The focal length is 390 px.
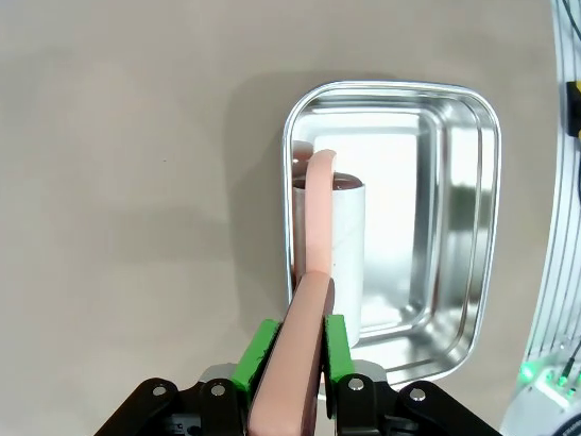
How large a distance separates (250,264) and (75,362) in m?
0.152

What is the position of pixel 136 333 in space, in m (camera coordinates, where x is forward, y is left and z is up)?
(0.244, 0.107, -0.079)

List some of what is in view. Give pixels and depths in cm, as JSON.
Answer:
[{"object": "pink handle", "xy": [311, 295], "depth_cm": 16.3}]

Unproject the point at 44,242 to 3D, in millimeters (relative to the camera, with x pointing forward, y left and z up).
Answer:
(218, 162, -15)

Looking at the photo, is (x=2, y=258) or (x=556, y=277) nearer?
(x=2, y=258)

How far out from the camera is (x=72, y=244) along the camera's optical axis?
0.222 m

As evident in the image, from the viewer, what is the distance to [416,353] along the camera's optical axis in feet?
0.824

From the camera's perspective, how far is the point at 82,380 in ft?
0.804

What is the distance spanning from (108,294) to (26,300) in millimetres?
67

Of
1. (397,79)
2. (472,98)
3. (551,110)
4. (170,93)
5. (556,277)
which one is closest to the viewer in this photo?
(472,98)

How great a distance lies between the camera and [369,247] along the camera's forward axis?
0.845 ft

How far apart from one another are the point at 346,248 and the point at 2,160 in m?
0.223

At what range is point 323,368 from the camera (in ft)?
0.427

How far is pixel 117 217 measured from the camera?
22.4 centimetres

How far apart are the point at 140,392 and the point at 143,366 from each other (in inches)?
6.91

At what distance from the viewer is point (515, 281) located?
29.3 cm

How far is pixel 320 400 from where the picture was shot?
0.920 feet

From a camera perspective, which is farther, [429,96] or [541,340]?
[541,340]
